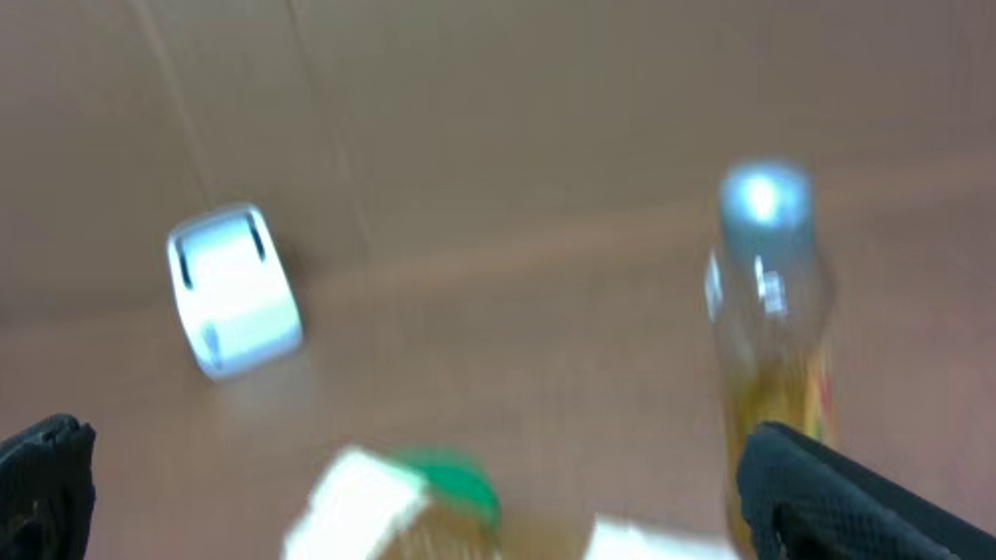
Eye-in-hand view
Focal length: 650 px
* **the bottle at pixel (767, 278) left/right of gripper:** right
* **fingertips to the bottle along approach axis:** 12.9 cm
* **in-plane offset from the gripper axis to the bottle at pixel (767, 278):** 11.9 cm to the right; 4.4 cm down
